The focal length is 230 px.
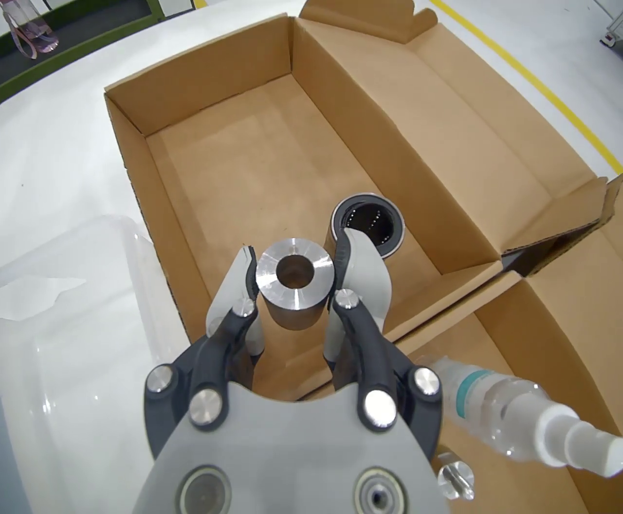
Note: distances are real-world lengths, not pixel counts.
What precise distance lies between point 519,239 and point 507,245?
0.046ft

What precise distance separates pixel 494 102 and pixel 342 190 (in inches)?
10.02

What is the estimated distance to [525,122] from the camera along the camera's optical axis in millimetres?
270

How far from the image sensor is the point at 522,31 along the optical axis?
131.0 centimetres

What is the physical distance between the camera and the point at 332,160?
0.256 m

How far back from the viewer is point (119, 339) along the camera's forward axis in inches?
8.48

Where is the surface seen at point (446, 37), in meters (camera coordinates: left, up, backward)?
(-0.217, 0.310, -0.314)

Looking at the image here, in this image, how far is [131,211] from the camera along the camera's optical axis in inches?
9.96

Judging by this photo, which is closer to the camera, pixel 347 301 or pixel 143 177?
pixel 347 301

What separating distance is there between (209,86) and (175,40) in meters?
0.168

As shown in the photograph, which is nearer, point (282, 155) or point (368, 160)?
point (368, 160)

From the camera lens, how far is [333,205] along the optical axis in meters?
0.241

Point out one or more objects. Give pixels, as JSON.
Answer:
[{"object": "steel sleeve", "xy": [294, 287]}]

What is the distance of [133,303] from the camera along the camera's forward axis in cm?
22.4

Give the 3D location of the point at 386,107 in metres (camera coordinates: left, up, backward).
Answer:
(-0.075, 0.122, -0.197)

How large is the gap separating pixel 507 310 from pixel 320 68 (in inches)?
11.21

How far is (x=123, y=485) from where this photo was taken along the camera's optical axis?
0.180 metres
